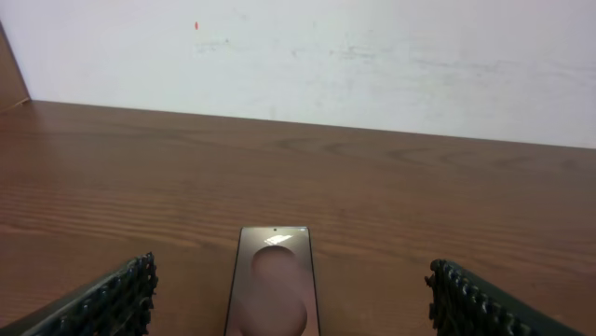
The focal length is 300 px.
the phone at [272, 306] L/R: left
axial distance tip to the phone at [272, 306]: 0.111 meters
